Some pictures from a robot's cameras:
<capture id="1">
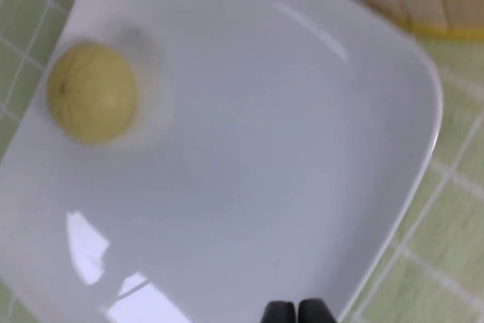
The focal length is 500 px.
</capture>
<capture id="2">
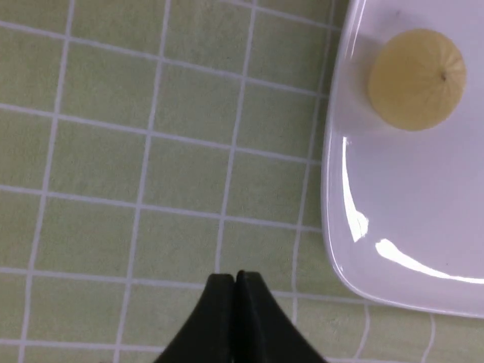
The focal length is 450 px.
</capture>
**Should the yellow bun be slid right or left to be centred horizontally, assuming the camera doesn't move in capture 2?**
left

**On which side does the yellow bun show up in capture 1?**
left

